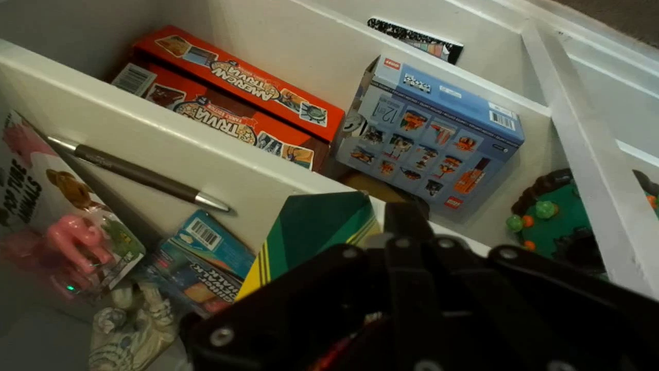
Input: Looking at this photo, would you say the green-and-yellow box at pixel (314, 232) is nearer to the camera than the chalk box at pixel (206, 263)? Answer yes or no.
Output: Yes.
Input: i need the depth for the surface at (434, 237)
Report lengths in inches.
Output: 5.3 in.
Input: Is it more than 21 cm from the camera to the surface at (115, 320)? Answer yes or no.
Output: Yes.
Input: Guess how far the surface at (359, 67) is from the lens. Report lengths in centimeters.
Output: 47.7 cm.
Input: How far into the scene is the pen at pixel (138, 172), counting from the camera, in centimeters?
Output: 26.4 cm.
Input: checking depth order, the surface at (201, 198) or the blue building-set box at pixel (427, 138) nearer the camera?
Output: The surface at (201, 198).
